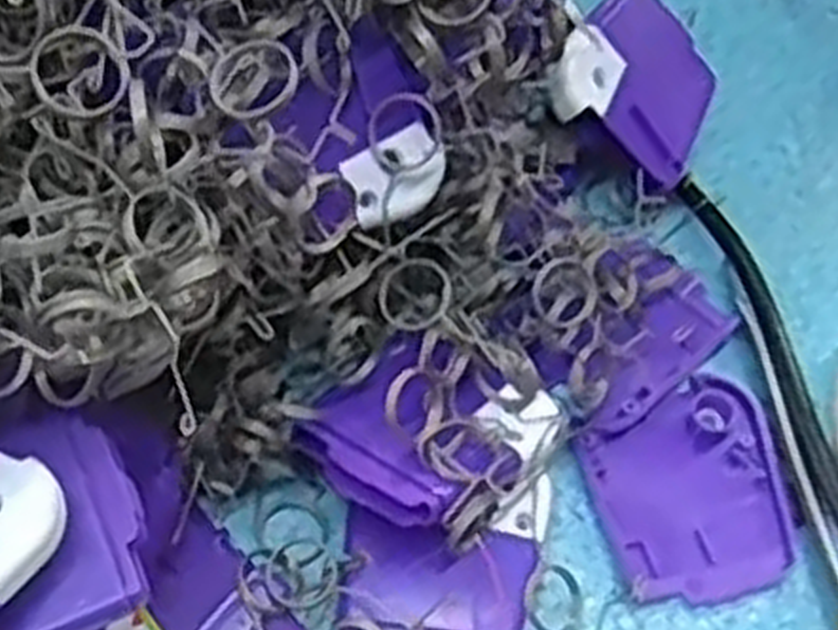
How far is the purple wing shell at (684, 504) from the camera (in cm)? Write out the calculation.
Endpoints: (688, 378), (770, 587)
Actual size ≈ 6.1 cm
Apparent size = √((770 - 688)² + (587 - 378)²) = 225 px
Focal length ≈ 1280 px
Depth = focal length · actual size / apparent size = 1280 · 6.1 / 225 = 34.7 cm
